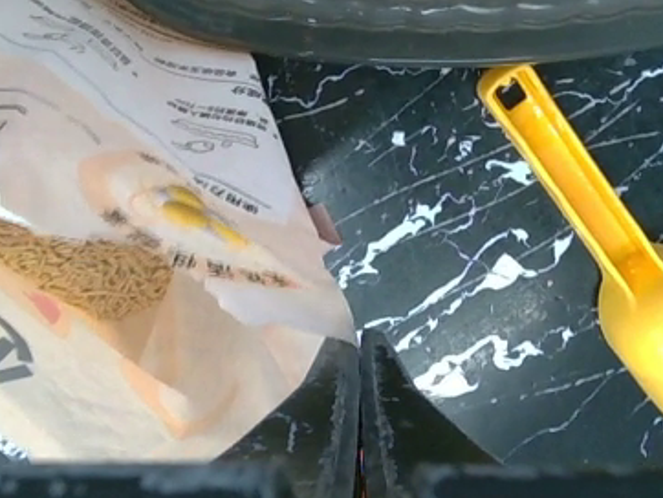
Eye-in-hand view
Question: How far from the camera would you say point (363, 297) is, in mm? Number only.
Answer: 341

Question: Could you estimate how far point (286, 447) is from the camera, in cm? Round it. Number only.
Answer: 9

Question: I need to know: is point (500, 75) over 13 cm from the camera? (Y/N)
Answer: Y

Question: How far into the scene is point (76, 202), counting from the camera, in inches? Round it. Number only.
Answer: 5

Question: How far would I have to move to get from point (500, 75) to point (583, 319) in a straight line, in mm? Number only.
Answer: 131

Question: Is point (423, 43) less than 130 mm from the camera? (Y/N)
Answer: N

